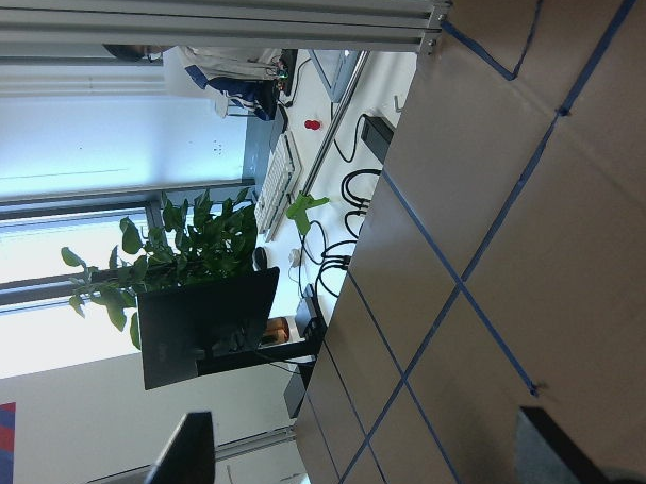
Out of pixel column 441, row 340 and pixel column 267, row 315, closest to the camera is pixel column 441, row 340.
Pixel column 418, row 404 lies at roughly 77.5cm from the camera.
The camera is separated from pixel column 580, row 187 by 45.8cm.
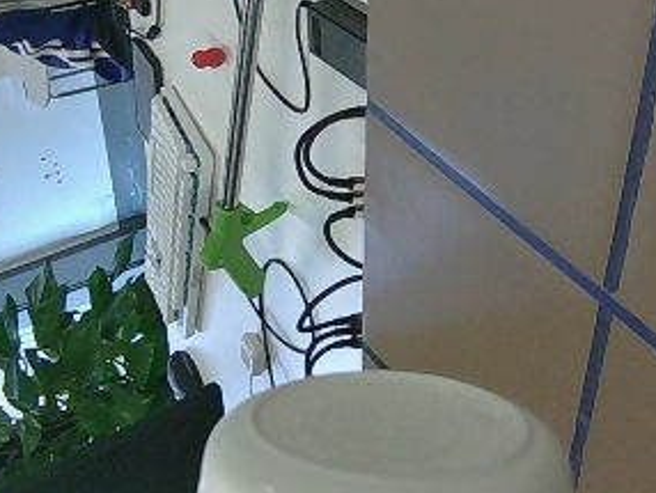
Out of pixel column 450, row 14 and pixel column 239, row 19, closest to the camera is pixel column 450, row 14.
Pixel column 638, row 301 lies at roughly 57.3cm from the camera.
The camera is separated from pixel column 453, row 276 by 73.2cm.
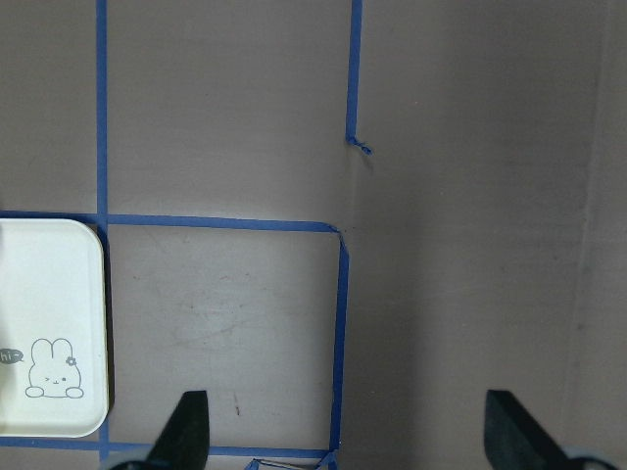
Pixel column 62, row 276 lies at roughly 45.4cm from the camera.
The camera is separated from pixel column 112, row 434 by 47.4cm.
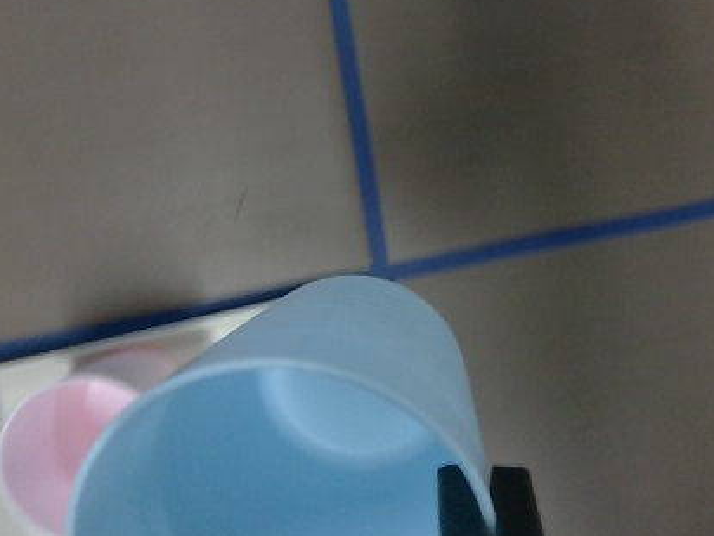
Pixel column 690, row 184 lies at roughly 43.9cm from the camera.
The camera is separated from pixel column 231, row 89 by 43.4cm.
